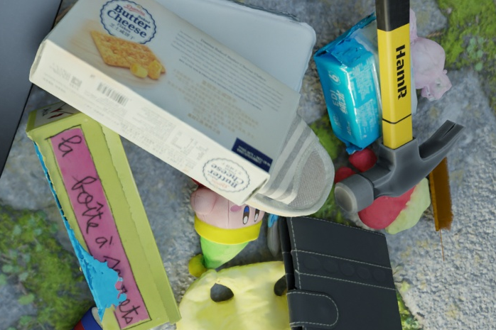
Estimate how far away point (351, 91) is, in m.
0.67
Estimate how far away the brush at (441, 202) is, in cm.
78.6
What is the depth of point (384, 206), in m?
0.73
